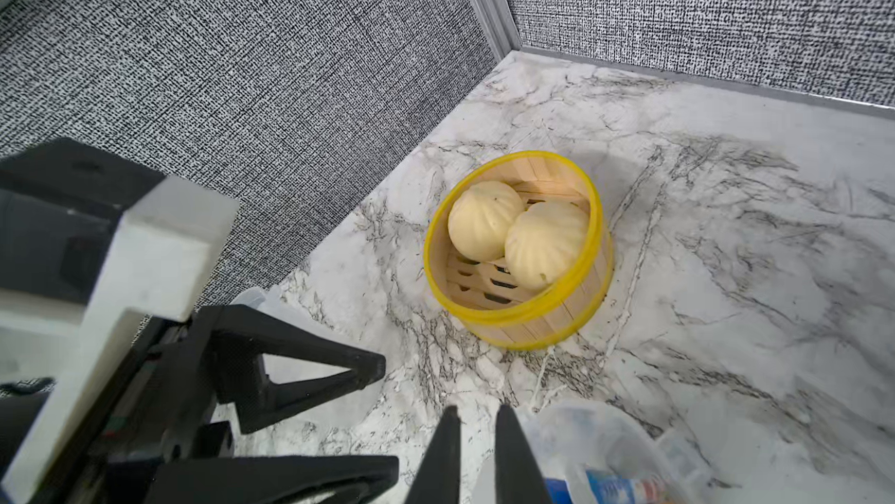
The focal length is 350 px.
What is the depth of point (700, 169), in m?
0.321
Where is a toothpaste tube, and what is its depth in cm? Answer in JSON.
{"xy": [617, 493], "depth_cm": 12.1}
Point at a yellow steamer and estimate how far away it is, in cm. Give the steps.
Position in the image: (530, 315)
Edge pixels: (456, 319), (592, 182)
Apparent span = √((592 - 456)² + (319 - 182)²) = 193 px
True span ≈ 15.2 cm
Distance = focal length · true span / apparent span = 350 · 15.2 / 193 = 27.6 cm
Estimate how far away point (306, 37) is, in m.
0.494
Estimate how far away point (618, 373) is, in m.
0.259
